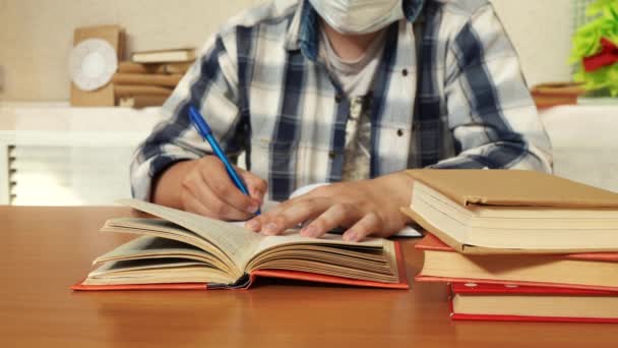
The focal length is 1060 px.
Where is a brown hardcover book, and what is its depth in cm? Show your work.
Position in the image: (146, 79)
Endpoints: (112, 78), (180, 79)
Apparent size = √((180 − 112)² + (79 − 78)²) = 68 px
True size ≈ 13.8 cm
Depth = focal length × true size ÷ apparent size = 1060 × 13.8 ÷ 68 = 215.1 cm
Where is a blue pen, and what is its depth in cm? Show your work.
Position in the image: (217, 149)
Endpoints: (189, 106), (258, 214)
Apparent size = √((258 − 189)² + (214 − 106)²) = 128 px
True size ≈ 13.7 cm
Depth = focal length × true size ÷ apparent size = 1060 × 13.7 ÷ 128 = 113.5 cm
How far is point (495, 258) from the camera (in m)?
0.726
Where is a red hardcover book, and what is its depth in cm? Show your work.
Position in the image: (234, 257)
Endpoints: (97, 257), (405, 267)
Apparent size = √((405 − 97)² + (267 − 257)²) = 308 px
True size ≈ 23.4 cm
Depth = focal length × true size ÷ apparent size = 1060 × 23.4 ÷ 308 = 80.5 cm
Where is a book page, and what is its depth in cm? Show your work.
Position in the image: (206, 230)
Endpoints: (118, 200), (255, 248)
Apparent size = √((255 − 118)² + (248 − 200)²) = 145 px
True size ≈ 11.3 cm
Depth = focal length × true size ÷ apparent size = 1060 × 11.3 ÷ 145 = 82.6 cm
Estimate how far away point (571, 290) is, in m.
0.723
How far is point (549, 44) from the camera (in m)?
2.165
